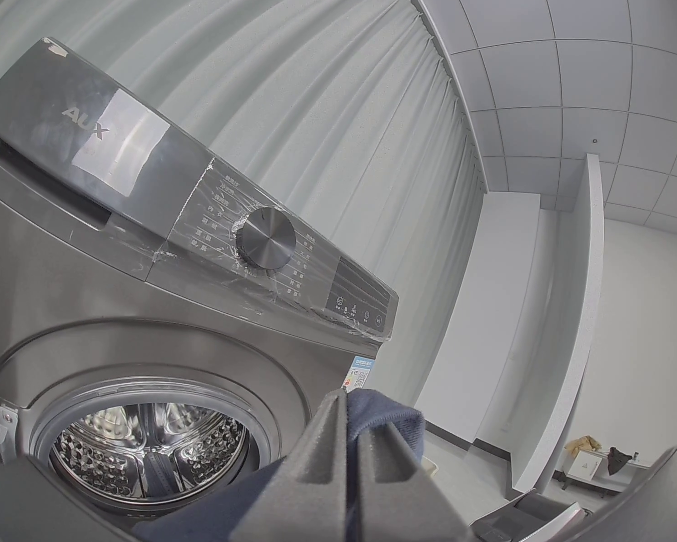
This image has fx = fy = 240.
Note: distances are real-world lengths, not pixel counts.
The distance of the point at (158,198) from the point at (487,147) is about 304 centimetres.
The point at (457,279) lies at roughly 243 centimetres from the camera.
The point at (487,147) is farther from the camera than the point at (404,183) by 81 centimetres.
From the viewpoint of this photo, the point at (158,198) is 16 centimetres away.
